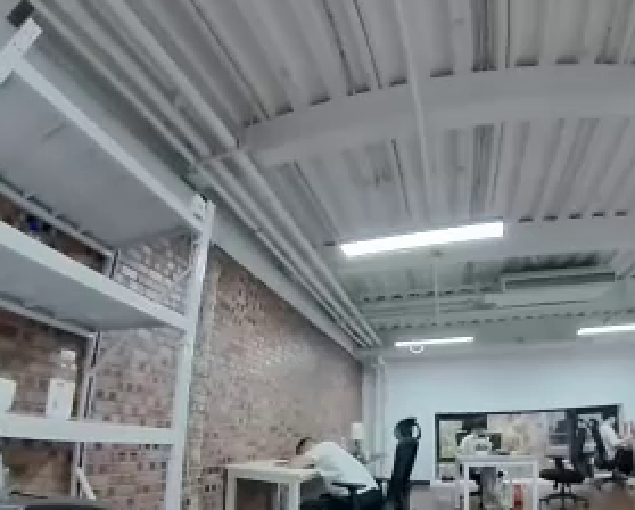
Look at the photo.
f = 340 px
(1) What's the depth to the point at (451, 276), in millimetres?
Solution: about 3959 millimetres
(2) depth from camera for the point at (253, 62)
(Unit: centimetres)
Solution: about 186.0 centimetres
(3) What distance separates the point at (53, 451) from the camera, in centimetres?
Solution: about 104.2 centimetres
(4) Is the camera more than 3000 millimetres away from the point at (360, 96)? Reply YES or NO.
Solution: NO
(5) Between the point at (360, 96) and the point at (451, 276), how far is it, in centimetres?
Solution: about 267.1 centimetres
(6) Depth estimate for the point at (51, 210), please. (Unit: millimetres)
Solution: about 1241 millimetres
